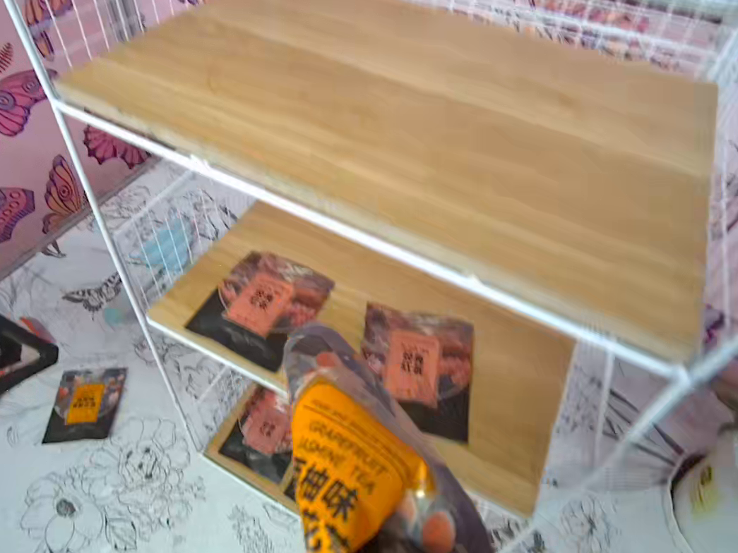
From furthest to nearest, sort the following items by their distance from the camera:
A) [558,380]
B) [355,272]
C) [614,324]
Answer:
[355,272] → [558,380] → [614,324]

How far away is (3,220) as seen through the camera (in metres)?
0.72

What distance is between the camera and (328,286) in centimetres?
37.4

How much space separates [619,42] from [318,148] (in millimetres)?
437

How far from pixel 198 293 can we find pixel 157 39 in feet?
0.56

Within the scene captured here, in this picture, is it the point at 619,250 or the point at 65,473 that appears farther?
the point at 65,473

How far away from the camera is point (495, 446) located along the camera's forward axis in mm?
296

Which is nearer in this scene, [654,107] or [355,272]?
[654,107]

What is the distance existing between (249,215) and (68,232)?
48.8 cm

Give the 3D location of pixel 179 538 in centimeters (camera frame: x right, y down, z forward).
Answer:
(-19.9, 25.5, 47.4)

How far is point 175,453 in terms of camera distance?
1.735ft

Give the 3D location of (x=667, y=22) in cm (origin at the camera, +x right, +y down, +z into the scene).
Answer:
(27.6, -22.0, 46.8)

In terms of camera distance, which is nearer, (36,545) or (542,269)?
(542,269)

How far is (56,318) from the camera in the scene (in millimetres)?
634

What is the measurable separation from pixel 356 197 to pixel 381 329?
0.17 meters

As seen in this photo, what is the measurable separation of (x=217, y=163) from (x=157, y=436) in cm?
44.4

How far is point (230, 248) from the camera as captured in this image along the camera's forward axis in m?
0.39

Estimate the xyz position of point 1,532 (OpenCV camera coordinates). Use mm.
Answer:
(-384, 249, 464)

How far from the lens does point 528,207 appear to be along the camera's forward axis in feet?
0.62

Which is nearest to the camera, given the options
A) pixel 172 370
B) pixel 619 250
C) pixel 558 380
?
pixel 619 250

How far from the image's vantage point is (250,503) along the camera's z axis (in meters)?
0.50

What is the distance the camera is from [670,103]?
25.3cm

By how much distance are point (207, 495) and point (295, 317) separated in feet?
0.91
